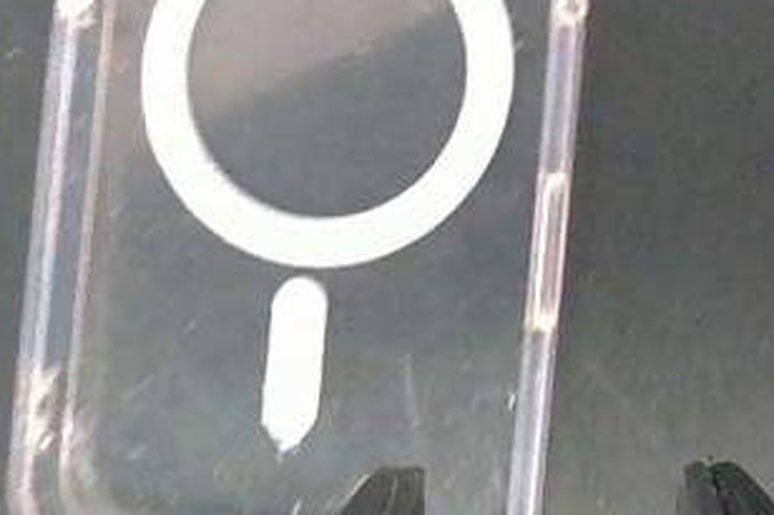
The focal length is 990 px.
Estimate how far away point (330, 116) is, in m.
0.15
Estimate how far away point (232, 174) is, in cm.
14.8
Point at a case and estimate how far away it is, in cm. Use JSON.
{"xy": [310, 149], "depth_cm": 14.6}
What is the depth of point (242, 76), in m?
0.15
